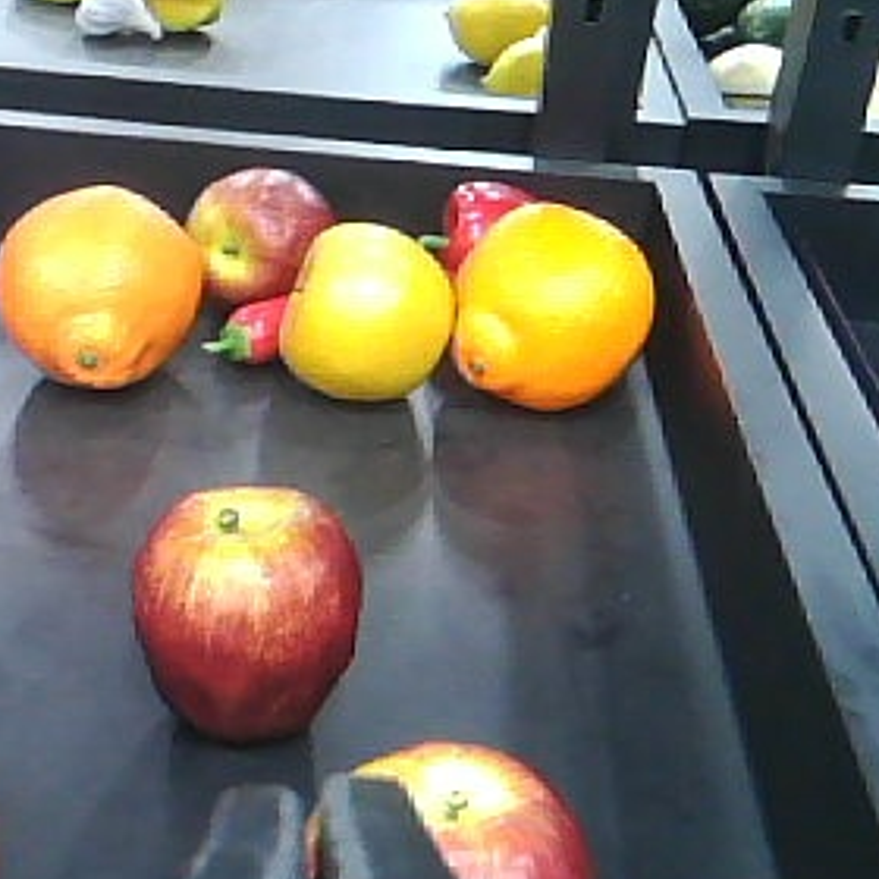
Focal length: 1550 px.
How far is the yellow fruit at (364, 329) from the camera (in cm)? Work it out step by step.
Real size ≈ 8.2 cm
Edges: (341, 401), (398, 231)
Apparent size = sqrt((398 - 341)^2 + (401 - 231)^2) = 179 px
Depth = focal length * real size / apparent size = 1550 * 8.2 / 179 = 71.0 cm
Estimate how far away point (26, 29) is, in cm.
129.4
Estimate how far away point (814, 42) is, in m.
0.830
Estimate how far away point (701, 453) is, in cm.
65.1
